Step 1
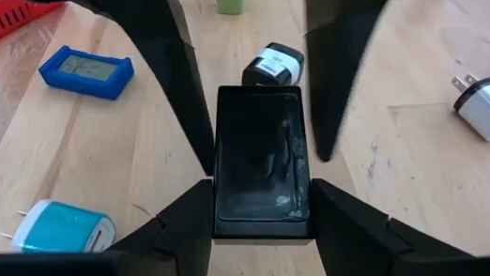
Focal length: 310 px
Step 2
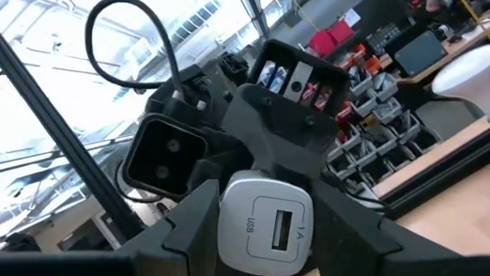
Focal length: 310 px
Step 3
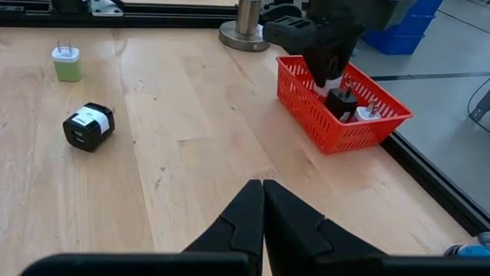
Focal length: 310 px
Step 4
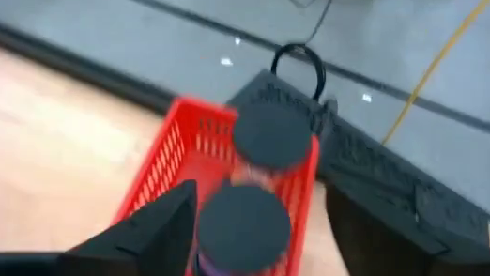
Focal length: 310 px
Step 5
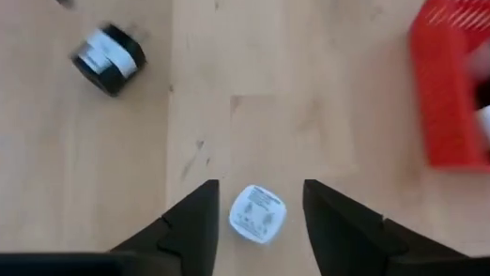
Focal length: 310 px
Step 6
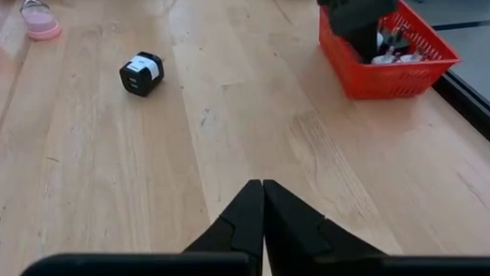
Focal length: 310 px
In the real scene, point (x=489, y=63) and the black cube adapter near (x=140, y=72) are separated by 234.2 centimetres, point to point.
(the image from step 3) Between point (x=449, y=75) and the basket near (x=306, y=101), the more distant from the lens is point (x=449, y=75).
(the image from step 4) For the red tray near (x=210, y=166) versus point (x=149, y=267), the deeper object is the red tray near (x=210, y=166).
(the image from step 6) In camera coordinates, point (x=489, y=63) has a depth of 194.9 centimetres.
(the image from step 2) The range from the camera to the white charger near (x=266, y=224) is 9.3 centimetres.
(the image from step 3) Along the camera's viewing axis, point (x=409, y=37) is 291.7 centimetres out.
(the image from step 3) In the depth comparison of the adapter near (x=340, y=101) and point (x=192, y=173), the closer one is point (x=192, y=173).
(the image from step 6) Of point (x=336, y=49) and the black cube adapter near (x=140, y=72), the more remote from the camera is point (x=336, y=49).
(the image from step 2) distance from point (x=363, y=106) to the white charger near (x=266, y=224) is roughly 207.7 centimetres
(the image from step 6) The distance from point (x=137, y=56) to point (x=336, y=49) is 23.5 centimetres.
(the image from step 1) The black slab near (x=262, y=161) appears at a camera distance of 10.9 centimetres.
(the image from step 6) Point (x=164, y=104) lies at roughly 33.4 centimetres from the camera.
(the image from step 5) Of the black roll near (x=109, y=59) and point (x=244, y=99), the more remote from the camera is point (x=244, y=99).
